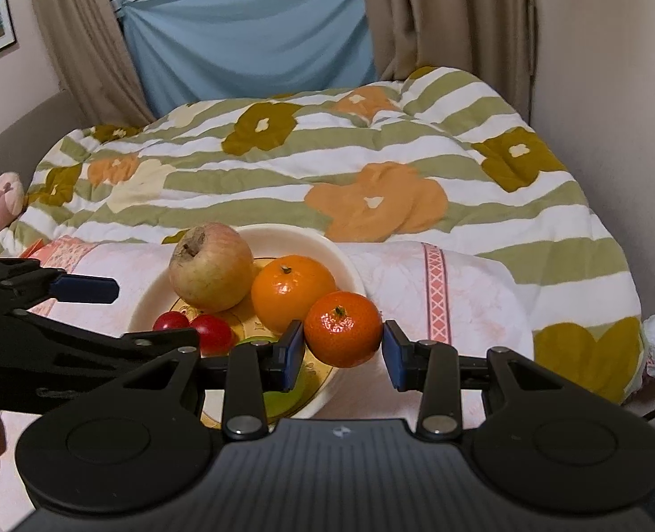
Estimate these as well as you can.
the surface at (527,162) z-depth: 60 cm
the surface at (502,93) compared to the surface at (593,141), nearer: the surface at (593,141)
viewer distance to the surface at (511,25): 83 cm
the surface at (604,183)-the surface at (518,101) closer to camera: the surface at (604,183)
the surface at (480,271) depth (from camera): 26 cm
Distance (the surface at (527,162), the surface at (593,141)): 36 cm
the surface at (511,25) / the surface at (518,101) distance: 31 cm
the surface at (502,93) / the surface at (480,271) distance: 120 cm
